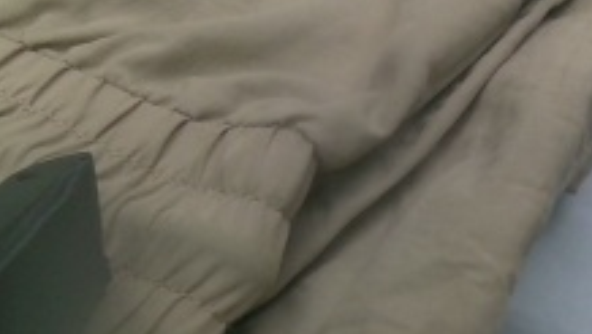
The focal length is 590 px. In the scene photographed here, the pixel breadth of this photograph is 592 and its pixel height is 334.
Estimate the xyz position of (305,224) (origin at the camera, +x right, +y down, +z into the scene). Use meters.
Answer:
(0.002, 0.009, 0.099)

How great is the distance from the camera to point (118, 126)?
0.110m

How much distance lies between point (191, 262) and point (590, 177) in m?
0.099

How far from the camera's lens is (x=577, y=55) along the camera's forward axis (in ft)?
0.361

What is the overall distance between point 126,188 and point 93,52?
4.0 centimetres

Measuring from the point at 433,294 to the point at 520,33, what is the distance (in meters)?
0.059

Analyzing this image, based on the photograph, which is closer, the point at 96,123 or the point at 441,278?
the point at 441,278

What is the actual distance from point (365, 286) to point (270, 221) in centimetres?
1.8

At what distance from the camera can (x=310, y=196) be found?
0.332ft

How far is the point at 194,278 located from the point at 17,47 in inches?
2.92

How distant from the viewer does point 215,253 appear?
0.092 metres

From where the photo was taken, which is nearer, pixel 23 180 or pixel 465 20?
pixel 23 180

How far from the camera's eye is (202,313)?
0.090 meters

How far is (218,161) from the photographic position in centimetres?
10.2

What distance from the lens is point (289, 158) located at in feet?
0.323

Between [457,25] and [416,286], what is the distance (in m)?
0.051

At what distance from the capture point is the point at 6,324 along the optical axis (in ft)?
0.215

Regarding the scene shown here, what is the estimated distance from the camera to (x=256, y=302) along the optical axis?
0.093m

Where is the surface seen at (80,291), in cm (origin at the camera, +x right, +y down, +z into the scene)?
(-3.0, 1.7, 8.3)

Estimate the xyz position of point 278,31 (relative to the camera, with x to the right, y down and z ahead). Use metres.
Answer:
(-0.004, -0.030, 0.128)

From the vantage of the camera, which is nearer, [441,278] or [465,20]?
[441,278]
